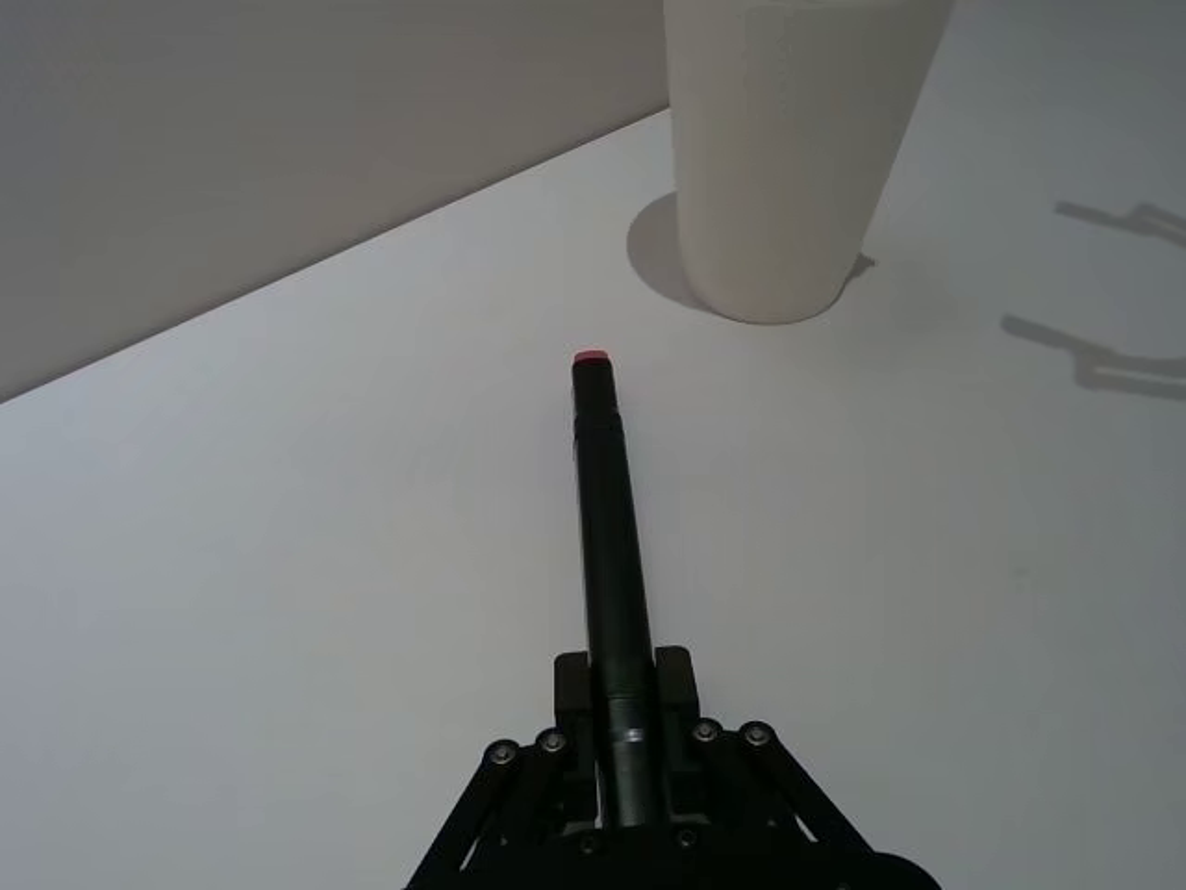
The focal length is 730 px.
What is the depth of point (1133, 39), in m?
0.416
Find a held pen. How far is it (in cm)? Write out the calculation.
Location: (608, 529)
Edges: (585, 591), (644, 586)
Size in pixels = √((644 - 585)² + (591 - 586)²) = 59 px
Actual size ≈ 1.4 cm
Depth = focal length · actual size / size in pixels = 730 · 1.4 / 59 = 17.3 cm
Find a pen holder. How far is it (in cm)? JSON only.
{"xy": [799, 147], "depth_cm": 20.5}
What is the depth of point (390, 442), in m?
0.238
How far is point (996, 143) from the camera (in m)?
0.347
